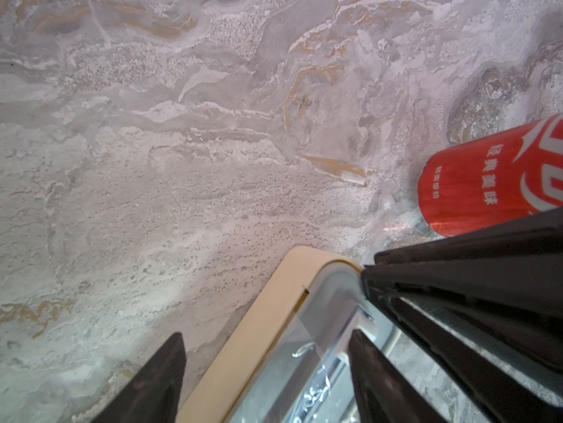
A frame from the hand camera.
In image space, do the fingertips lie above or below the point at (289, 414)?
In the picture, the fingertips are above the point at (289, 414).
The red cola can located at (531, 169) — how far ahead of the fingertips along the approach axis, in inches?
1.8 in.
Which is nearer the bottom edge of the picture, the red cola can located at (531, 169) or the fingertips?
The fingertips are nearer the bottom of the picture than the red cola can located at (531, 169).
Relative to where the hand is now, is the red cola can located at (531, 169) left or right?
Right, that's it.
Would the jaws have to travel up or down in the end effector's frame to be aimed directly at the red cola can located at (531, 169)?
You'd move up.
